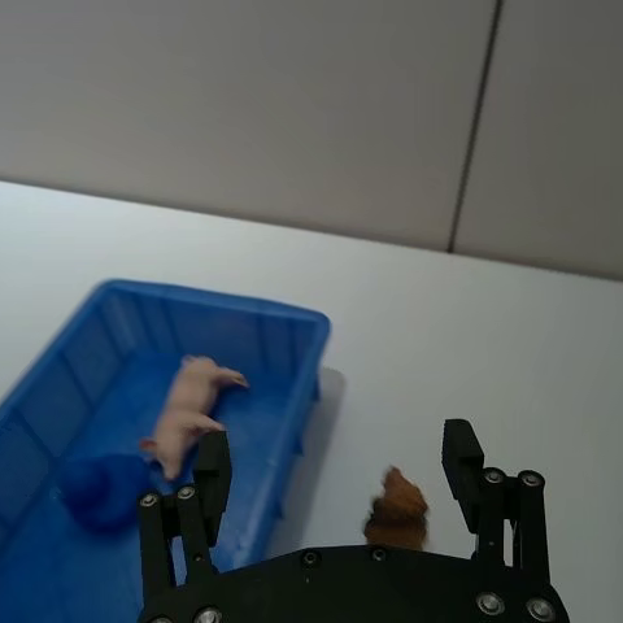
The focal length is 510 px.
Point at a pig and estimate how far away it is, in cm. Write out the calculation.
Position in the image: (186, 421)
Edge pixels: (162, 468), (219, 366)
Size in pixels = √((219 − 162)² + (468 − 366)²) = 117 px
Actual size ≈ 8.0 cm
Distance = focal length × actual size ÷ size in pixels = 510 × 8.0 ÷ 117 = 34.9 cm
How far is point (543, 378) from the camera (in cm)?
39.7
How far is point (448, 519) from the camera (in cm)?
32.1
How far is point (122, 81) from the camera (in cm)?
49.1
